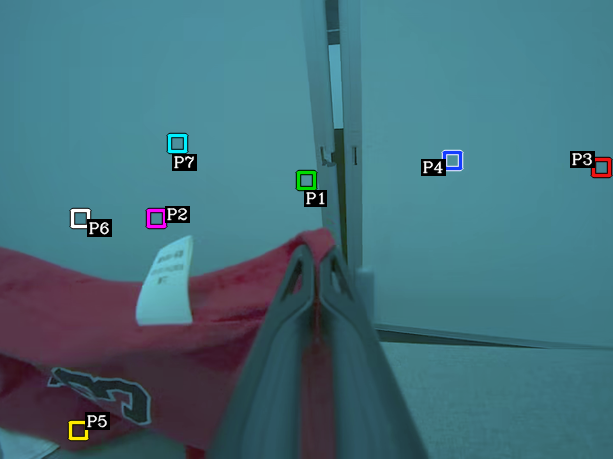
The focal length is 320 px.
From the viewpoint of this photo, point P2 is 70 centimetres away.
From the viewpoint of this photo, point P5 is 27 centimetres away.
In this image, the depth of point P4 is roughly 54 centimetres.
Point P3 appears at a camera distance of 50 centimetres.
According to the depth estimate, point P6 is 73 centimetres from the camera.
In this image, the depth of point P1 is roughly 61 centimetres.
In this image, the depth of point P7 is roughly 61 centimetres.
